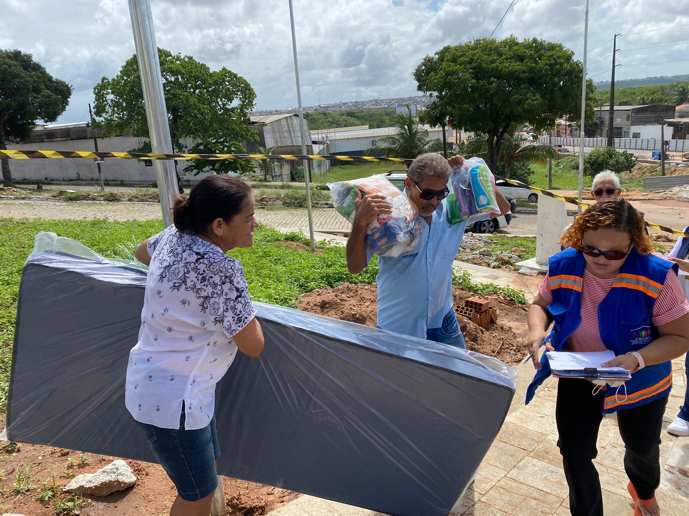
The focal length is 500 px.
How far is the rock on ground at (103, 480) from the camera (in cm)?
251.6
